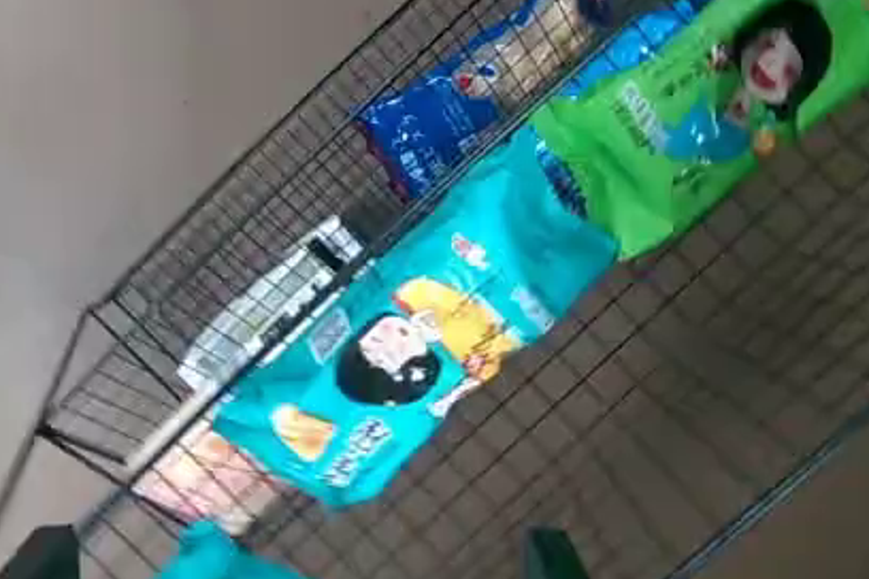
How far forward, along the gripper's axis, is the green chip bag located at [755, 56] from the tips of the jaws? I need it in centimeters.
approximately 7.8cm
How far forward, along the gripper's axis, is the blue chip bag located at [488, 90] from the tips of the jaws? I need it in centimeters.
approximately 41.0cm
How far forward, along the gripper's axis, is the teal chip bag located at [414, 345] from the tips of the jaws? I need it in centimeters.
approximately 8.4cm
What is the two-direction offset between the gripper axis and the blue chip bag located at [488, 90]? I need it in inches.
3.8in right, 4.6in up
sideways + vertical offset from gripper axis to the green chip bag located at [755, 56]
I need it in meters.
0.117m right, 0.099m up
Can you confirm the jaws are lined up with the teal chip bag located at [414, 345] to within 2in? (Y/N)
Y
